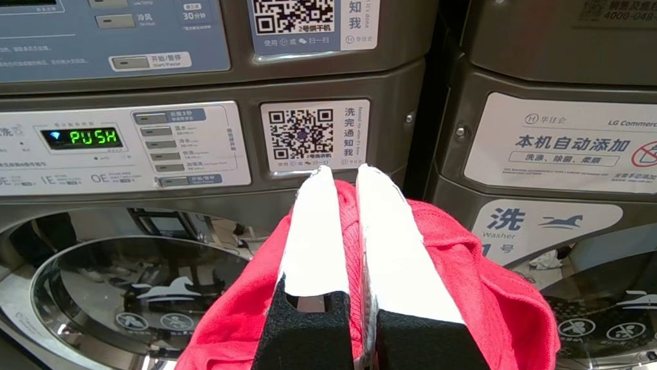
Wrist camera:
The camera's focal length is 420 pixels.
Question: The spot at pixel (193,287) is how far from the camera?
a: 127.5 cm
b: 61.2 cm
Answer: b

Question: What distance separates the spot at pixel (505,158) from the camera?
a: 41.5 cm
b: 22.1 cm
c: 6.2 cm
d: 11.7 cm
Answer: a

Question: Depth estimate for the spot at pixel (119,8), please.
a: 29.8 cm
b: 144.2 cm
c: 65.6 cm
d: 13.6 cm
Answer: a

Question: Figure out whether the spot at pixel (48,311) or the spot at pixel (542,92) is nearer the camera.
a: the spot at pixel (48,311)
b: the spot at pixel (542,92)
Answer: b

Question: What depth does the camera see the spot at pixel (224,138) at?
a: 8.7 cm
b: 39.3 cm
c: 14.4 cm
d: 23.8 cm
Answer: b

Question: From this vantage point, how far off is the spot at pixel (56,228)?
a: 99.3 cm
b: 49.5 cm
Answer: b

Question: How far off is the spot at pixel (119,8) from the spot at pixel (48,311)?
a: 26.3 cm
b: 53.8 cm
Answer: b

